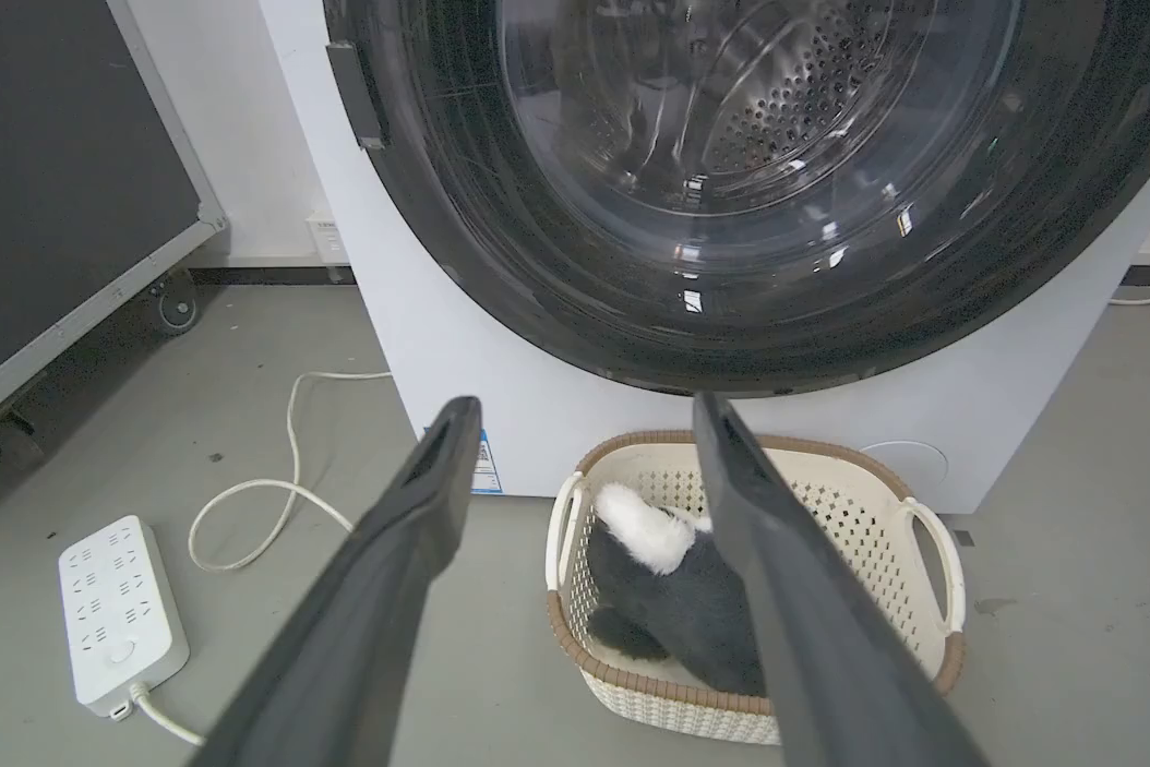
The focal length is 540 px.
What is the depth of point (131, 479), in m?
0.73
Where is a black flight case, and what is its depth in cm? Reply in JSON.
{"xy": [15, 217], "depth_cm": 68.0}
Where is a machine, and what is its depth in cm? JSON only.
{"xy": [430, 361], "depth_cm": 49.4}
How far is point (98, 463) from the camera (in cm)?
76.1
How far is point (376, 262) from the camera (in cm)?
43.0
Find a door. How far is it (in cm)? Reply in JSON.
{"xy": [519, 252], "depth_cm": 37.8}
